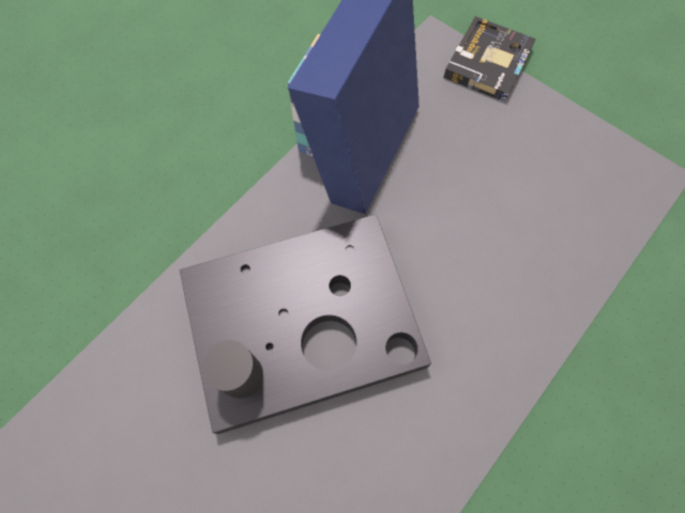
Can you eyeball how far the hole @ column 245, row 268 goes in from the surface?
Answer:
0.7 centimetres
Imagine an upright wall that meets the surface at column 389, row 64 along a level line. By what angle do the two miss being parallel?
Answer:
11°
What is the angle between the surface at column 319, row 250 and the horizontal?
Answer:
0°
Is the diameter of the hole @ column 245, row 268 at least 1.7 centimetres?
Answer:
no
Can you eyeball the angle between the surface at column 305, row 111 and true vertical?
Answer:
0°
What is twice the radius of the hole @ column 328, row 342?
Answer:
4.8 centimetres
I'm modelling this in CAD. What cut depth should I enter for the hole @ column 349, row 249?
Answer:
0.3 centimetres
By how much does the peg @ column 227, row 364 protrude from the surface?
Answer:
5.3 centimetres
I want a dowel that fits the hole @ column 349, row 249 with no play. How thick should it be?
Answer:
0.9 centimetres
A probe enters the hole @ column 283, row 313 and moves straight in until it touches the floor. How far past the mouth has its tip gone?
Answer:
0.6 centimetres
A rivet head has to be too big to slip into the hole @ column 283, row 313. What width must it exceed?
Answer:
0.9 centimetres
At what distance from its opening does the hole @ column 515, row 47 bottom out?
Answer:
0.5 centimetres
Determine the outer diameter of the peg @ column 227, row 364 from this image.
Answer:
3.7 centimetres
